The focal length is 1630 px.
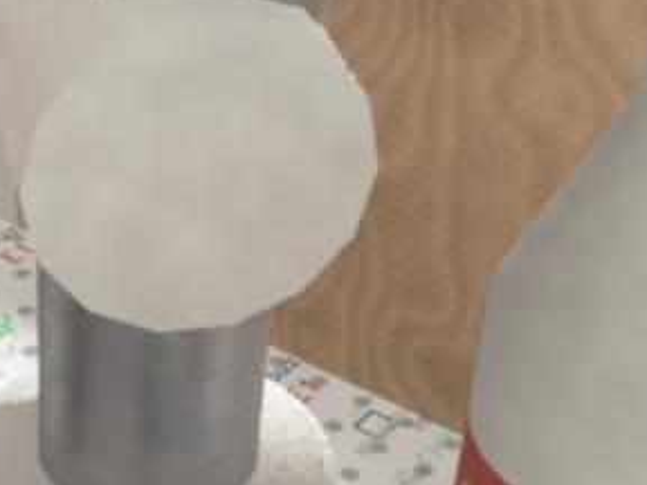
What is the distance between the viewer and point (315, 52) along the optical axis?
42.5 centimetres

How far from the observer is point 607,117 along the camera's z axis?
0.680 meters

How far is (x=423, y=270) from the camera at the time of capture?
0.765 metres

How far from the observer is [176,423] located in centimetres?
50.1

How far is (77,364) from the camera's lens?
49.5 centimetres
